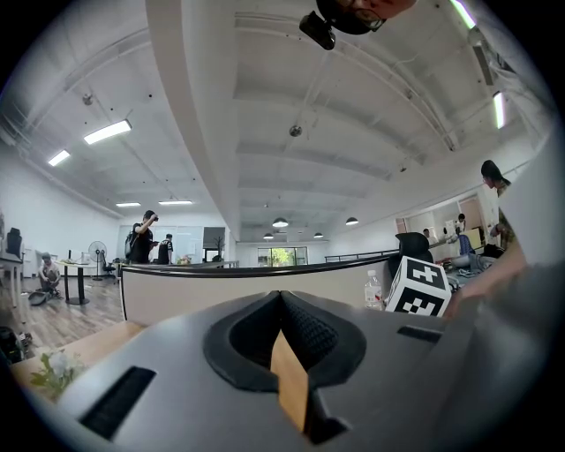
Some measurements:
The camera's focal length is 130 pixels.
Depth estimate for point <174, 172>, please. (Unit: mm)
Point <174, 172> is at a depth of 3182 mm.
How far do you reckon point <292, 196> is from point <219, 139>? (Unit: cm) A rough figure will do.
Between point <292, 196> and point <219, 139>, the distance is 373 cm.
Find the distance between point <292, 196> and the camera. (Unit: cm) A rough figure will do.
Point <292, 196> has a depth from the camera of 500 cm.
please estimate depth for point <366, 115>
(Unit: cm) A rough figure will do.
The camera is separated from point <366, 115> by 194 cm.
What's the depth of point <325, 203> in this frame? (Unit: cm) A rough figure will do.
The camera sees point <325, 203> at a depth of 568 cm.
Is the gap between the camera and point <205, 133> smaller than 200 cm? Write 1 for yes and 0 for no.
1
